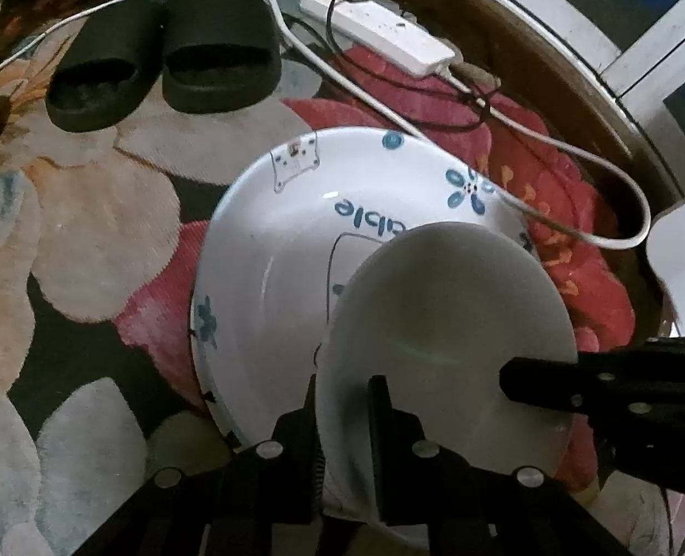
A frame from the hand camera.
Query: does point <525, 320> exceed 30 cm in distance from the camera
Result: No
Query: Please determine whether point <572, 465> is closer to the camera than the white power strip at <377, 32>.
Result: Yes
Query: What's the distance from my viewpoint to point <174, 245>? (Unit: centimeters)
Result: About 18.1 cm
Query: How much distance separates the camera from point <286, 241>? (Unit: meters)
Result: About 0.161 m
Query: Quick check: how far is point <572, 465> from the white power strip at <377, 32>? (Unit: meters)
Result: About 0.447 m
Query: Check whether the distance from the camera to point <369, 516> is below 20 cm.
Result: Yes
